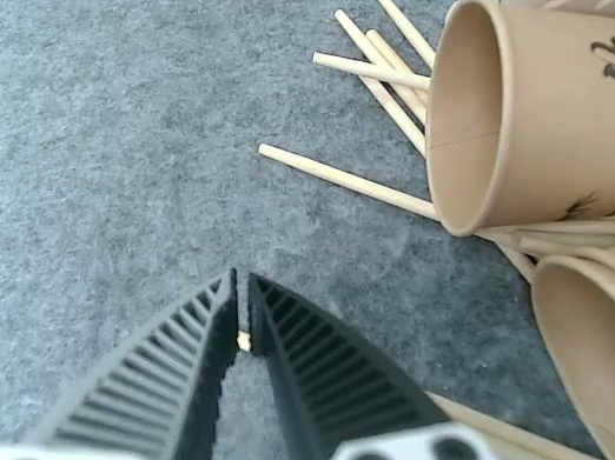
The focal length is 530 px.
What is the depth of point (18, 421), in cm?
17.8
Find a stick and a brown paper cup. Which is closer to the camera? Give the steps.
Stick: at (370, 188), depth ≈ 20.7 cm
Brown paper cup: at (543, 121), depth ≈ 13.7 cm
Comparison: 13.7 < 20.7
Closer to the camera: brown paper cup
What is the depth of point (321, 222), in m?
0.205
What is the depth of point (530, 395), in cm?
17.2
